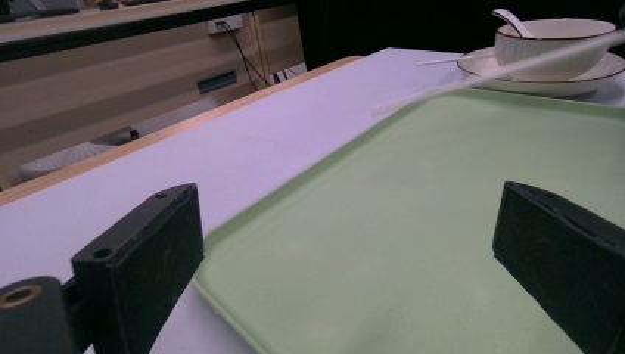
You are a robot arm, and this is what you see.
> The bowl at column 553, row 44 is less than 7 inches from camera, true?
No.
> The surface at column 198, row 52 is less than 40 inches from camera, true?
No.
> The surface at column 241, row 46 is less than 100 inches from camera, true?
Yes.
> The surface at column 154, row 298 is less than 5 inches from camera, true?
Yes.
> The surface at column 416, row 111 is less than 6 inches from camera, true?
No.
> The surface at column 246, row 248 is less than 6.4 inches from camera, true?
No.
